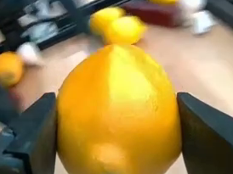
Q1. gripper aperture needed for the lemon at (116, 122)? Report lengths in centimeters. Round it. Write numbers in words.
A1. five centimetres

Q2. Camera distance of the lemon at (116, 122)? Report lengths in centimeters. Round it. Write numbers in words.
A2. nine centimetres

